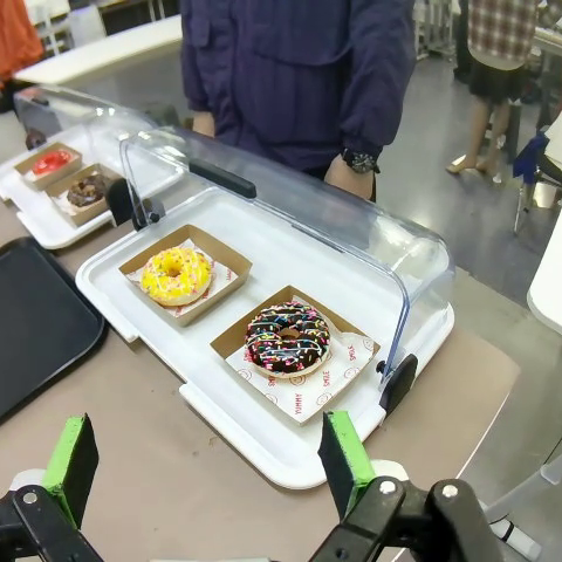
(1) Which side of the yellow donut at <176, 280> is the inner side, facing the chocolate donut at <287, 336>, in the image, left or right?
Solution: right
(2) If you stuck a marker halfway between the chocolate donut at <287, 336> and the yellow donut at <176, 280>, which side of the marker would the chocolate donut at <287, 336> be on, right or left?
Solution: right
